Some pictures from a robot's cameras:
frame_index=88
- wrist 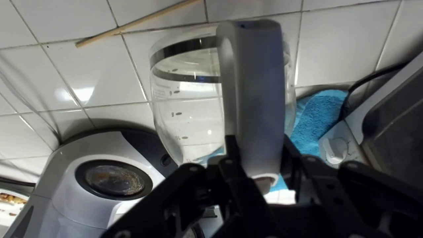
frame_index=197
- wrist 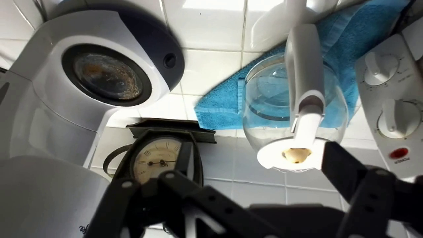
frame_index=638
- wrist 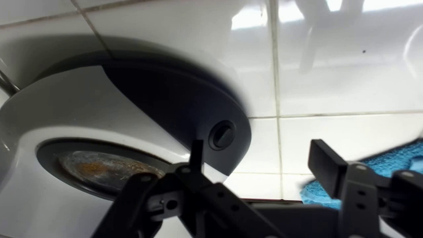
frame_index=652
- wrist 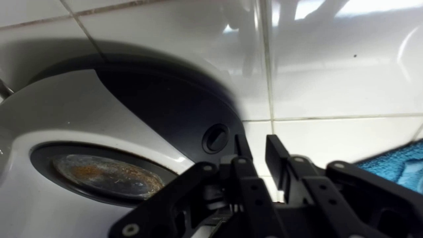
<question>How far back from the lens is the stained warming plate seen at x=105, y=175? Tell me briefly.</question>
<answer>It's roughly 19.8 cm from the lens.</answer>
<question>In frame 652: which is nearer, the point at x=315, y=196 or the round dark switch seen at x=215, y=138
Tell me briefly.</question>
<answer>The point at x=315, y=196 sits closer.</answer>
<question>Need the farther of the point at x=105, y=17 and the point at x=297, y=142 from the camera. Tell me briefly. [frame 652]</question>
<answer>The point at x=297, y=142 is deeper.</answer>
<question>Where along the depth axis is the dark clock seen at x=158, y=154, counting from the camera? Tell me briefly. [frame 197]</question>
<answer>I'd estimate 52.9 cm.</answer>
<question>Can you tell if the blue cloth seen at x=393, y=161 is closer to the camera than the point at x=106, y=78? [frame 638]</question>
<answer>no</answer>
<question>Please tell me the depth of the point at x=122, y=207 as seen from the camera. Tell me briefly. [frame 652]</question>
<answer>Looks like 25.9 cm.</answer>
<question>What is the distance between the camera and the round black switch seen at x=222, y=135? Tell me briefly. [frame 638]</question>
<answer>That's 17.8 cm.</answer>
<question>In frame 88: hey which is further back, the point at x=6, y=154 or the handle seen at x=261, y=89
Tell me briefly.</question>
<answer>Looks like the point at x=6, y=154.</answer>
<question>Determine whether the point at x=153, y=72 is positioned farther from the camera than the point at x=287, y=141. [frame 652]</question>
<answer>no</answer>
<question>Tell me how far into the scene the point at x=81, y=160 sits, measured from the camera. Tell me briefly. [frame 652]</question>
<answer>Its depth is about 17.6 cm.</answer>
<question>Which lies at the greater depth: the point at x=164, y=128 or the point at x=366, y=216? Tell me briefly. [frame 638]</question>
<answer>The more distant is the point at x=164, y=128.</answer>
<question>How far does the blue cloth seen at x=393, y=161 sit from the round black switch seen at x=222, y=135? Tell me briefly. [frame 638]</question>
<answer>About 16.1 cm.</answer>
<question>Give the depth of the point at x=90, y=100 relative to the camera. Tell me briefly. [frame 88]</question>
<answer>That's 38.5 cm.</answer>
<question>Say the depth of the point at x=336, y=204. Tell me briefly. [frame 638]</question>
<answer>About 29.1 cm from the camera.</answer>
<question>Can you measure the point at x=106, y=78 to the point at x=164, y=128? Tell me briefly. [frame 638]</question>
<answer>I get 4.6 cm.</answer>
